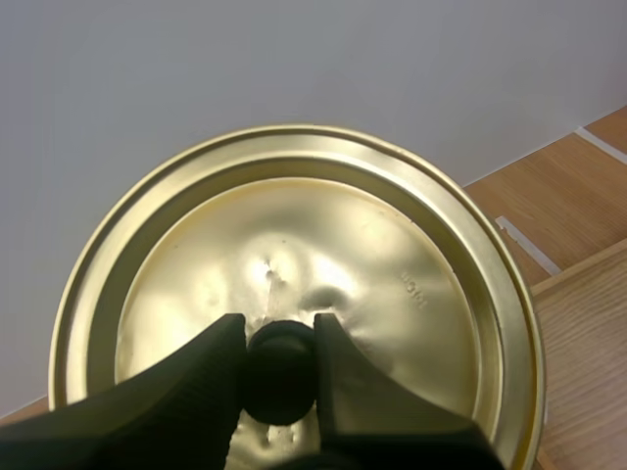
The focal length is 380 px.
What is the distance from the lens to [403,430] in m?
0.055

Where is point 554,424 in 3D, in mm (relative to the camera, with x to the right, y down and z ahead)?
(181, 148, 292)

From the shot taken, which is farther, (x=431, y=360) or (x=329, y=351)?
(x=431, y=360)

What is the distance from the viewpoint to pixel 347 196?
15.0cm

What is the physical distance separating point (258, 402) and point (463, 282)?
0.274 ft

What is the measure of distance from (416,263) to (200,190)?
0.291 ft

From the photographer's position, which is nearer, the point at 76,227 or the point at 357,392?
the point at 357,392

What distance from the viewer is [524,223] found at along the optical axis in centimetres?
41.3

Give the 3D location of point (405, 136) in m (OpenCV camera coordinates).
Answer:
(0.081, -0.094, 0.365)

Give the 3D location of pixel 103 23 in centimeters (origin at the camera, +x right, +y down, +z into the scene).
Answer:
(-12.1, -11.8, 21.0)

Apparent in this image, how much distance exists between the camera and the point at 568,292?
1.144 ft

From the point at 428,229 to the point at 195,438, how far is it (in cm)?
10.4

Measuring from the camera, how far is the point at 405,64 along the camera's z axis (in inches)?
12.12

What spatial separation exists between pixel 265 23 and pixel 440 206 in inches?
7.19

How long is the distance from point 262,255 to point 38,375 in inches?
15.36

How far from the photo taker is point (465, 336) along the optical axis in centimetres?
13.9

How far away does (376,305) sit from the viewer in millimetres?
143

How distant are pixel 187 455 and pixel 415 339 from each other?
8.9cm

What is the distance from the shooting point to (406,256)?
14.5 centimetres

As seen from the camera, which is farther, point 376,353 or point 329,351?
point 376,353

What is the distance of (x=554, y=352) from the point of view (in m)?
0.321

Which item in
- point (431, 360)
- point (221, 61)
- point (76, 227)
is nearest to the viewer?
point (431, 360)

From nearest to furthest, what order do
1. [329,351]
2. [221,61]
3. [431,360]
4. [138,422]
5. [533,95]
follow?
[138,422] < [329,351] < [431,360] < [221,61] < [533,95]
